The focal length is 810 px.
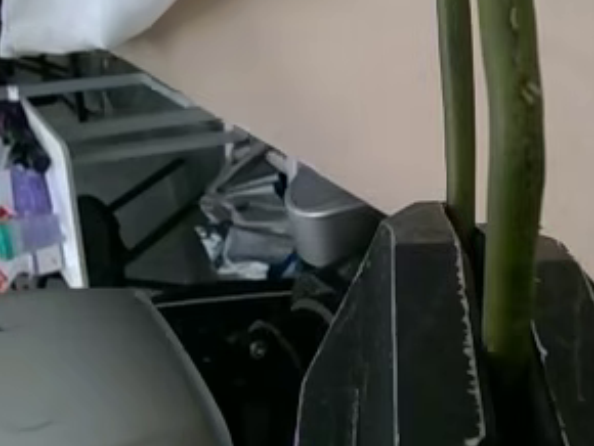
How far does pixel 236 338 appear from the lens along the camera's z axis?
397 millimetres

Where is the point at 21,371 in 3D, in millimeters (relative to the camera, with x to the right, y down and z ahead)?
(-104, 56, 331)

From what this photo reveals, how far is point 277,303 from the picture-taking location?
426 millimetres

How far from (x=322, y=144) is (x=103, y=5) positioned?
0.474ft

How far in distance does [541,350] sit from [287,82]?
20.7cm

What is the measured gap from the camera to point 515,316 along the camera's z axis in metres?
0.064

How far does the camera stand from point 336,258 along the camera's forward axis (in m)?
0.442

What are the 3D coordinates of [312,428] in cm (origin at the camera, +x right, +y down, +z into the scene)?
(0.1, 1.5, 6.2)

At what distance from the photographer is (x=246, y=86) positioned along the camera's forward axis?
29.2 cm

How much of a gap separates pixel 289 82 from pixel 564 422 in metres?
0.212

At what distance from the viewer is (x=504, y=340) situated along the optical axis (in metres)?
0.064

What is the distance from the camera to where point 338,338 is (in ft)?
0.225

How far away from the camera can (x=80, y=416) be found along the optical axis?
31.4 cm

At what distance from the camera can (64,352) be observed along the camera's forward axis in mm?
346

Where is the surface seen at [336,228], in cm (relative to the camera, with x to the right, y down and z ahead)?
(2.2, 0.2, 42.1)
